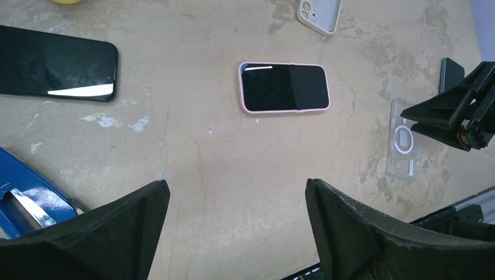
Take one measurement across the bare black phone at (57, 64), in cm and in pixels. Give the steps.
Physical span ~ 7.1 cm
Endpoints: (55, 97), (60, 34)
Span in pixels = sqrt((60 - 55)**2 + (97 - 34)**2) = 63 px
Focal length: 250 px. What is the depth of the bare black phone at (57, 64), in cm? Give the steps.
Distance = focal length * physical span / span in pixels = 250 * 7.1 / 63 = 28.2 cm
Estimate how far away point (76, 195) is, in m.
0.27
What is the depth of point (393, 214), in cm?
45.1
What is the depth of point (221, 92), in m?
0.35
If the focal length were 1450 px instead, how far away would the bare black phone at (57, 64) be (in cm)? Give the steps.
Distance = focal length * physical span / span in pixels = 1450 * 7.1 / 63 = 163.4 cm
